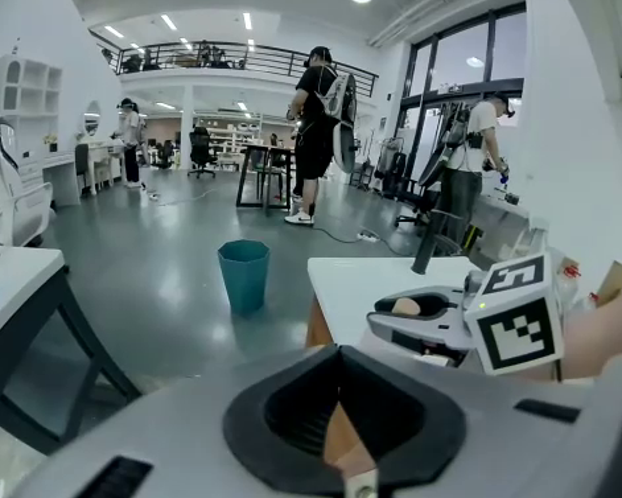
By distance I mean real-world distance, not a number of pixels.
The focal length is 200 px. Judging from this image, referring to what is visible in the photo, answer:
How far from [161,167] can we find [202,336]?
6549mm

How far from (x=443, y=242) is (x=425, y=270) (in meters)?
0.116

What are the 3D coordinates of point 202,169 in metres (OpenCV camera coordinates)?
(-2.657, -1.896, 4.451)

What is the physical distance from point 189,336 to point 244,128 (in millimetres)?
6053

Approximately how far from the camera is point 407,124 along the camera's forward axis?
4.355 meters

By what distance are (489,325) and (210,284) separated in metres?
1.246

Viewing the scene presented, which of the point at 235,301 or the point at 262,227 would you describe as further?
the point at 262,227

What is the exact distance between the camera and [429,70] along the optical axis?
130.85 inches

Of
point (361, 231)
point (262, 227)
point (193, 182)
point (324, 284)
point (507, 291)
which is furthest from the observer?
point (193, 182)

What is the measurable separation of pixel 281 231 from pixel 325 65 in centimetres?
156.3

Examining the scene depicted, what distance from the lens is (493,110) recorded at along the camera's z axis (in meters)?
1.006

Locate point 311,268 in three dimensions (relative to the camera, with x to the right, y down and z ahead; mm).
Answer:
(-1, 47, 477)

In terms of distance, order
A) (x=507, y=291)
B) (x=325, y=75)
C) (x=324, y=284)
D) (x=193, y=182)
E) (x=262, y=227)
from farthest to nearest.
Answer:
(x=193, y=182) > (x=262, y=227) > (x=325, y=75) > (x=324, y=284) > (x=507, y=291)

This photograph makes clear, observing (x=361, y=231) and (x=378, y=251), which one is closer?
(x=378, y=251)

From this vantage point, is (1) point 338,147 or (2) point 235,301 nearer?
(2) point 235,301

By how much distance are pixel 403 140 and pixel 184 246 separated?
524.9 cm

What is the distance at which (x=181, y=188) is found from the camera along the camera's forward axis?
124.37 inches

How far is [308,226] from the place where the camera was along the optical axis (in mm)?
2146

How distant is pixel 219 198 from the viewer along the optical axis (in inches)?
109.10

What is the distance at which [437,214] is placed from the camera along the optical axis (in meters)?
0.442

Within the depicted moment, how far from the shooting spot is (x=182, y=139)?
4.655 metres

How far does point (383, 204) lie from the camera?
406.3 cm

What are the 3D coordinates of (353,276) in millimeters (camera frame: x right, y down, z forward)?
(100, 67, 466)
